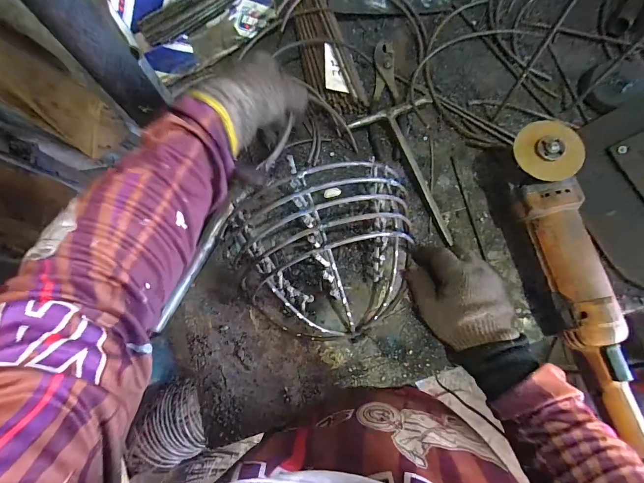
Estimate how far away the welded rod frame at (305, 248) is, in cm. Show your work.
Endpoints: (221, 237), (413, 237)
Physical span ≈ 23.0 cm
Span in the image = 413 − 221 = 192 px
Focal length ≈ 320 px
Depth = focal length × physical span ÷ span in the image = 320 × 23.0 ÷ 192 = 38.3 cm
